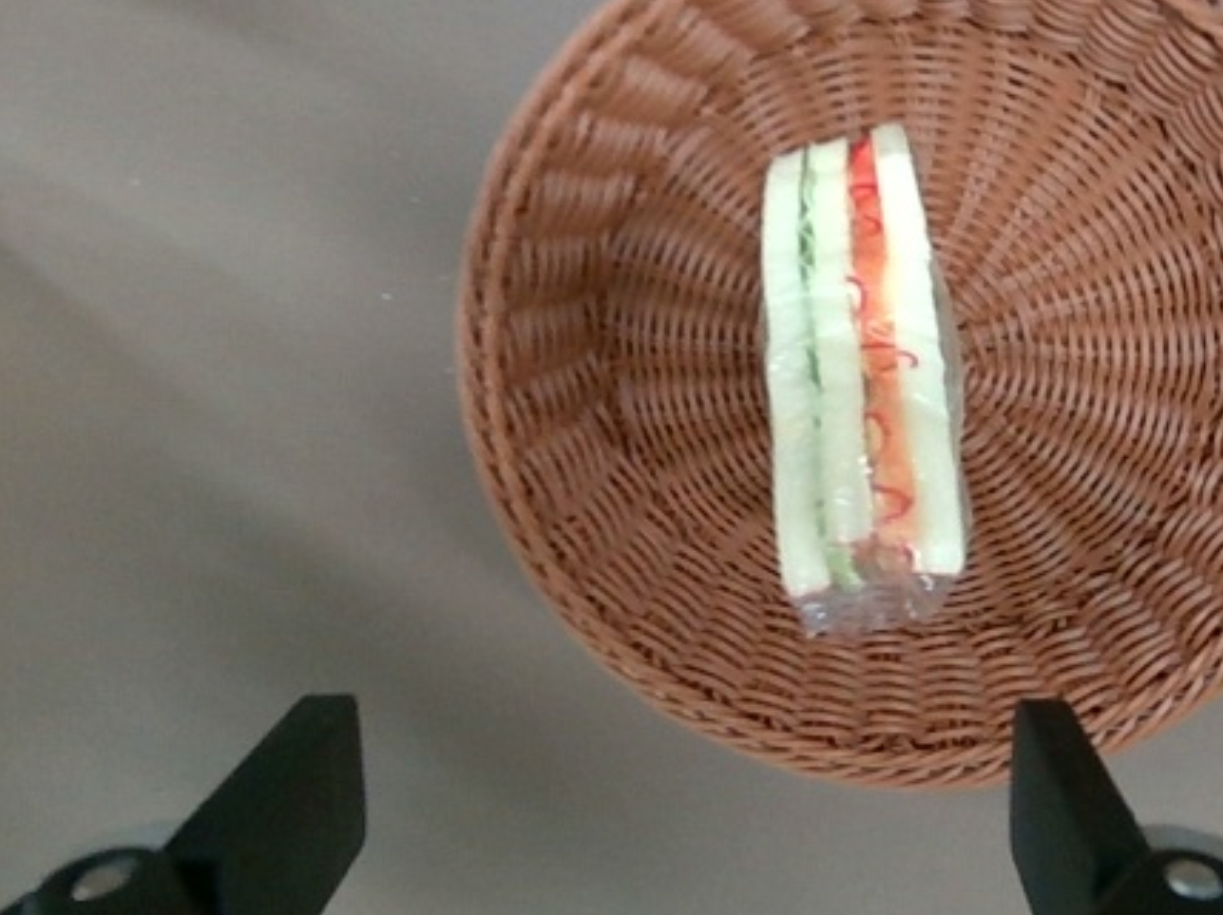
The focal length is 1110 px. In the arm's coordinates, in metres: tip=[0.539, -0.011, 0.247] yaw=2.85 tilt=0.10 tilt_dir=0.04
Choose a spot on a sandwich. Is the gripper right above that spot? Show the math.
Sandwich: pixel (856, 380)
Spot straight below the gripper: (780, 448)
Gap right in the picture ~ 0.020 m
Gap up in the picture ~ 0.016 m
Picture right, in the arm's axes = (cos(yaw), sin(yaw)) = (cos(2.85), sin(2.85)) = (-0.958, 0.287)
Picture up, in the arm's axes = (-sin(yaw), cos(yaw)) = (-0.287, -0.958)
Move = gap right * picture right + gap up * picture up = 0.020 * (-0.958, 0.287) + 0.016 * (-0.287, -0.958) = (-0.024, -0.010) m
New position = tip + move = (0.539, -0.011) + (-0.024, -0.010) = (0.515, -0.021) m
Length of the move = sqrt((-0.024)**2 + (-0.010)**2) = 0.026 m
Lined up (within 0.02 m)? 0.026 >= 0.02, so no
